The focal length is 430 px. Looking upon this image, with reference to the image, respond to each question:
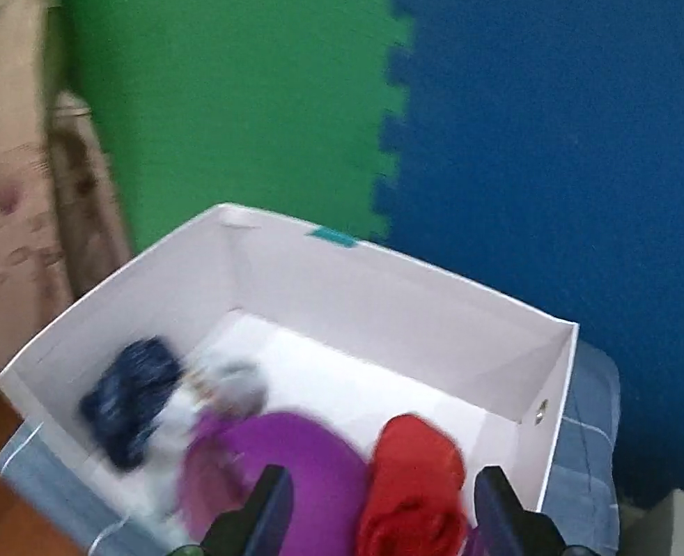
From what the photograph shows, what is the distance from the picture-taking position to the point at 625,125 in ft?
0.963

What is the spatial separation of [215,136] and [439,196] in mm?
314

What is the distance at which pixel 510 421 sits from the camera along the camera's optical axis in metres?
0.308

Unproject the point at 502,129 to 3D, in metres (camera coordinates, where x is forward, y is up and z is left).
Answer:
(0.362, 0.143, -0.143)

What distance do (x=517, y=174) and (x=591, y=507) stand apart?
0.987 ft

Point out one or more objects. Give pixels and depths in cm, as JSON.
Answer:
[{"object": "red rolled garment", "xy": [409, 504], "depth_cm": 14.9}, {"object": "white box", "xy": [389, 289], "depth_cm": 30.7}]

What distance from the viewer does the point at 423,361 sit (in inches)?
12.76

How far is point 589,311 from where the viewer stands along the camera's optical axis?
15.44 inches

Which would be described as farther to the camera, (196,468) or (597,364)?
(597,364)

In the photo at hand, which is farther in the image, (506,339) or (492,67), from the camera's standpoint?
(492,67)

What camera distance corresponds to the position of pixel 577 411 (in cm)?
32.5

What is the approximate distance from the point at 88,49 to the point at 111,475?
70.4cm

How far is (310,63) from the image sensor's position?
0.429m

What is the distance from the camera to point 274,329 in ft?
1.272

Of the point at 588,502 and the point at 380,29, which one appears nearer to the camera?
the point at 588,502

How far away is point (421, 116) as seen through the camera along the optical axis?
399 millimetres

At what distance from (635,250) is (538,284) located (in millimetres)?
112

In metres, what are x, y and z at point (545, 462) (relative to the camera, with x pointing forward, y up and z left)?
(0.174, -0.086, -0.097)
